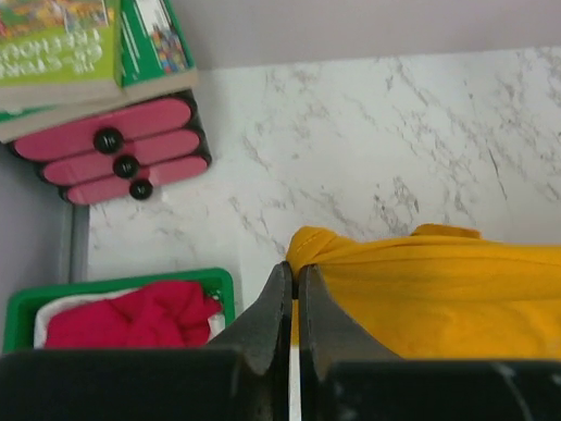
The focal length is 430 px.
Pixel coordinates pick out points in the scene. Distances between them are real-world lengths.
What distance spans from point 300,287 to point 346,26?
60.0 cm

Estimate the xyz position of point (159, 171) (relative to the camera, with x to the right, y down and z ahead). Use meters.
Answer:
(-0.157, -0.051, 0.561)

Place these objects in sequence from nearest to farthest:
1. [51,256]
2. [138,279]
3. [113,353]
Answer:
[113,353] < [138,279] < [51,256]

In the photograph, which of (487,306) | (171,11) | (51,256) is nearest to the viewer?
(487,306)

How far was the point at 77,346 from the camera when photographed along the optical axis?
48.2 cm

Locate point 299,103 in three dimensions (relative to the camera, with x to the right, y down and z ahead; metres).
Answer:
(0.030, -0.164, 0.660)

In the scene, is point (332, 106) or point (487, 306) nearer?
point (487, 306)

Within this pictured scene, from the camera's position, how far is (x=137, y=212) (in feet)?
1.934

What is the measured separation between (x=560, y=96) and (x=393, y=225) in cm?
37.7

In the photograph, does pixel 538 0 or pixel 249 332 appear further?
pixel 538 0

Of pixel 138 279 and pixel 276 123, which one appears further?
pixel 276 123

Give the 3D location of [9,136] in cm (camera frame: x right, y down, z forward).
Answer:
(-25.9, -7.1, 41.8)

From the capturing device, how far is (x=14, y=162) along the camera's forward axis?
1.685 feet

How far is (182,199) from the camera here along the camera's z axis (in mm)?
598

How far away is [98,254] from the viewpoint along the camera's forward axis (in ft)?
1.861

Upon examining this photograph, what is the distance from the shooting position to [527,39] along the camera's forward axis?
0.693 metres

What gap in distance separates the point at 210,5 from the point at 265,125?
0.580 feet

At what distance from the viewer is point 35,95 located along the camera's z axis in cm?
39.1

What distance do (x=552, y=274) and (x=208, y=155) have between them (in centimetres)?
46.8

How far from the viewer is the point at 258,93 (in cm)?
66.7

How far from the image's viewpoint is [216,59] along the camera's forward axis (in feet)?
2.182

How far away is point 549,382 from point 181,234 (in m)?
0.569

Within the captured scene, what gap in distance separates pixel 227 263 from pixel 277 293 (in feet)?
1.523
